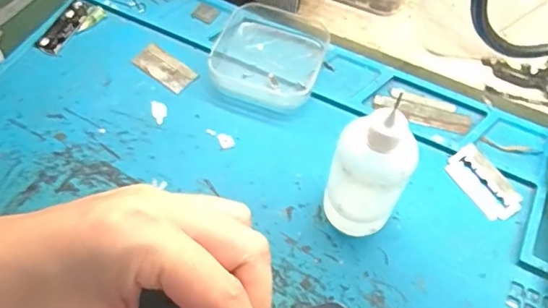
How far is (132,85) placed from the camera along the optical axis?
0.313 m

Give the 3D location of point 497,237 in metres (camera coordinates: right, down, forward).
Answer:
(0.115, 0.043, 0.272)

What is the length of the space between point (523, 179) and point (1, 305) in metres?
0.255

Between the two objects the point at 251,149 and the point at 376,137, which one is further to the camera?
the point at 251,149

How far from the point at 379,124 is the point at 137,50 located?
17.9 centimetres

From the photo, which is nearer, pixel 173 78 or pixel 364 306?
pixel 364 306

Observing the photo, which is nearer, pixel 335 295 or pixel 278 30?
pixel 335 295

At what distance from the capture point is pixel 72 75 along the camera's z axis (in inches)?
12.46

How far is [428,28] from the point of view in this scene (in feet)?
1.152

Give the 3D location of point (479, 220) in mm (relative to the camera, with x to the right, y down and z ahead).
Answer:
(108, 35, 278)

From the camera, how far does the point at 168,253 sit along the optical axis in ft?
0.604

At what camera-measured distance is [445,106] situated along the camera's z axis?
0.314m

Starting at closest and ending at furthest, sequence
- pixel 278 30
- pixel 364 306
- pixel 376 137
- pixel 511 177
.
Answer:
pixel 376 137
pixel 364 306
pixel 511 177
pixel 278 30

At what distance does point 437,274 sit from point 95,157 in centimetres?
18.9

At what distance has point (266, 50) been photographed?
32.7cm

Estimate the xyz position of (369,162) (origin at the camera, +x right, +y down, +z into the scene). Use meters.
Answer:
(0.040, 0.003, 0.222)

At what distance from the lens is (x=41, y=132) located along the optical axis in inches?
11.48

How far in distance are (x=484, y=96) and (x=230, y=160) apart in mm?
161

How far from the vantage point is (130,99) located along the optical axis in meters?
0.307

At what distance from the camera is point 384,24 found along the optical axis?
0.356 metres

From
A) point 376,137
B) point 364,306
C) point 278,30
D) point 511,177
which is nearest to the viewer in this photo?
point 376,137

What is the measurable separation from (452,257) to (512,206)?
0.046m

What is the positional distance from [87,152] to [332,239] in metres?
0.140
